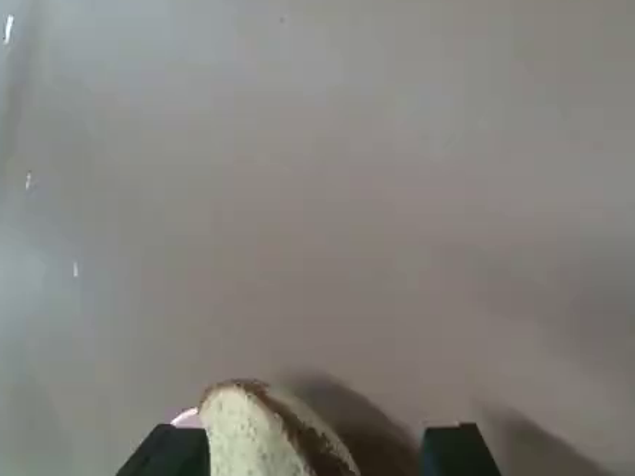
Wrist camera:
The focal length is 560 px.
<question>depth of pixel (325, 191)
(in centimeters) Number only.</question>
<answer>26</answer>
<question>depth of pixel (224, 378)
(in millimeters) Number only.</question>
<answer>303</answer>
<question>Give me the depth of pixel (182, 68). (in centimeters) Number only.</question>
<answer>38</answer>
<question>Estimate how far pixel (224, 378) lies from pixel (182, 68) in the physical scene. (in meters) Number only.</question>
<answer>0.20</answer>
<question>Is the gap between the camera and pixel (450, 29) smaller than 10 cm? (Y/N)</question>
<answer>N</answer>
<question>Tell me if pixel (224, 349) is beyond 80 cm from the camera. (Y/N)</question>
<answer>N</answer>
